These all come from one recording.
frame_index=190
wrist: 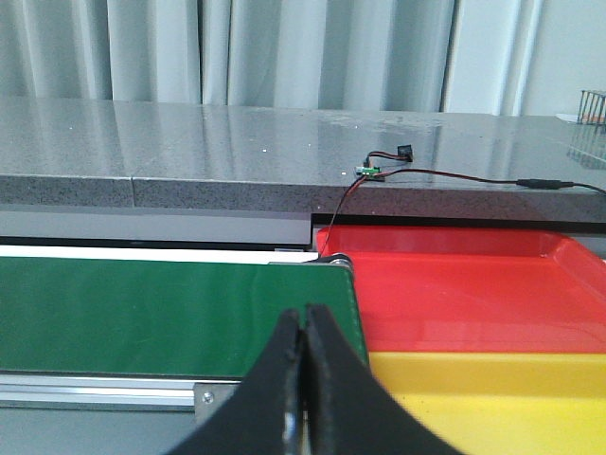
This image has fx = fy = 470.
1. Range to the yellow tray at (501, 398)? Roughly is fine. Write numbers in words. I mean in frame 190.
fifteen inches
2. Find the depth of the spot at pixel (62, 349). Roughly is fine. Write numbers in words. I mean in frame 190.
twelve inches
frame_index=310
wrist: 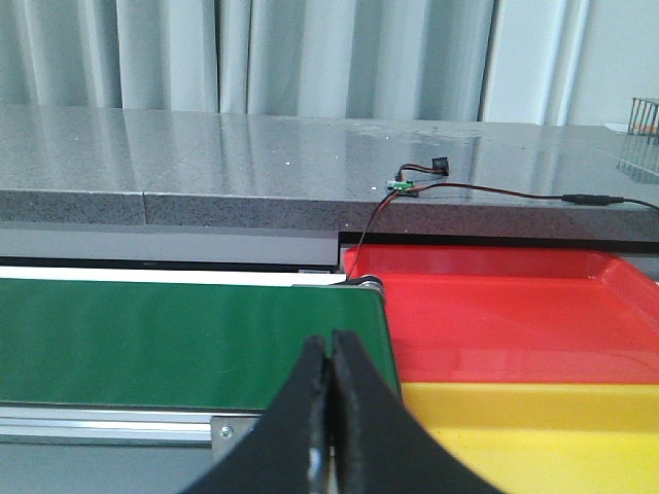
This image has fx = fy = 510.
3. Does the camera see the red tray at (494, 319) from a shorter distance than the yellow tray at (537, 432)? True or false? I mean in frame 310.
false
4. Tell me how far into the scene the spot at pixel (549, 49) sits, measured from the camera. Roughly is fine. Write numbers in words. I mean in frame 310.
forty-four inches
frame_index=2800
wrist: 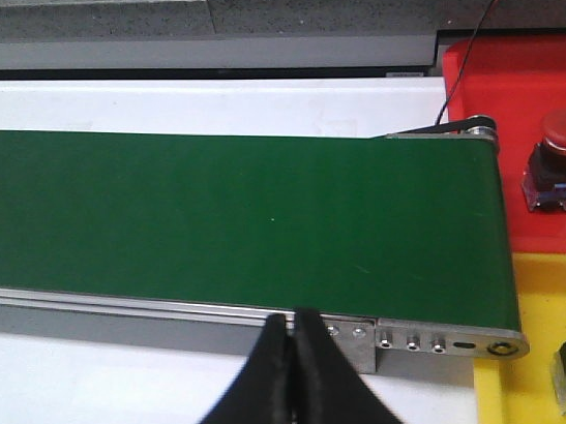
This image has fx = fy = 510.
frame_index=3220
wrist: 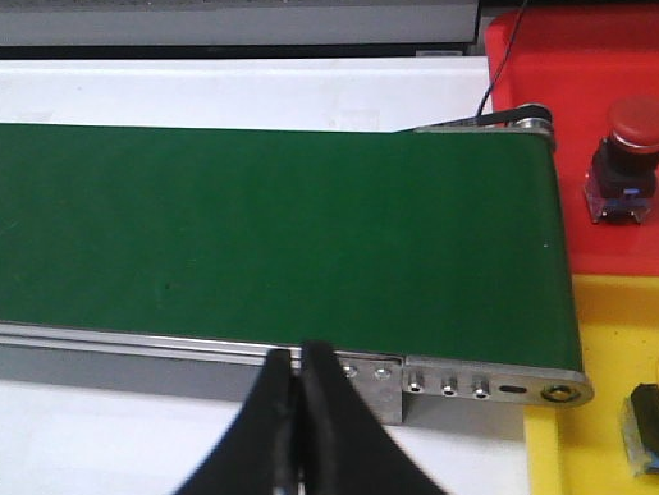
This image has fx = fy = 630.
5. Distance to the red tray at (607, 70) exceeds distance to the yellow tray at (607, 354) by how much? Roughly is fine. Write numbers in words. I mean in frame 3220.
six inches
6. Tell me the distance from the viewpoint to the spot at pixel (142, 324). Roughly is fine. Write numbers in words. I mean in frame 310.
fourteen inches
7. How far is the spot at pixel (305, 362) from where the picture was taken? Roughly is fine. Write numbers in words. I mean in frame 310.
four inches
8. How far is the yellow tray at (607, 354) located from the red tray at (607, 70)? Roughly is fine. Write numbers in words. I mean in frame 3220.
ten inches
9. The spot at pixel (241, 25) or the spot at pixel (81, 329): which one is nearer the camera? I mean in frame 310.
the spot at pixel (81, 329)
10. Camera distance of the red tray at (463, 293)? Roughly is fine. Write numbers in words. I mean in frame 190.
twenty inches
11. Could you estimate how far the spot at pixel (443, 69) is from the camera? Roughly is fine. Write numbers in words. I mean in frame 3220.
twenty-one inches
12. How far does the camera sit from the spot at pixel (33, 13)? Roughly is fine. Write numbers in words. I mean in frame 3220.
twenty-one inches
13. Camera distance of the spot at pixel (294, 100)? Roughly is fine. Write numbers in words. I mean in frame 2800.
twenty-one inches
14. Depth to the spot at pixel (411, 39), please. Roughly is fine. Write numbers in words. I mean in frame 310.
forty-six inches
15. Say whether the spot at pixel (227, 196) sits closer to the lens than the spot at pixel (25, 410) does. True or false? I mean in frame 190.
false
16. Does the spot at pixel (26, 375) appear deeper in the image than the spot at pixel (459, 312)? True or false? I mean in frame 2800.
true
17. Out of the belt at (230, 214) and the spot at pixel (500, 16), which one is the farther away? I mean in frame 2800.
the spot at pixel (500, 16)
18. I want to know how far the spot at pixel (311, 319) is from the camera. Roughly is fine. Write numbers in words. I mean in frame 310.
fifteen inches
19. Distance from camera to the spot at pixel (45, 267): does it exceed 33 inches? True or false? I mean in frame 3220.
false
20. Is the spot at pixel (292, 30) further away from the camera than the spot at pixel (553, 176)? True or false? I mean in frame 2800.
true
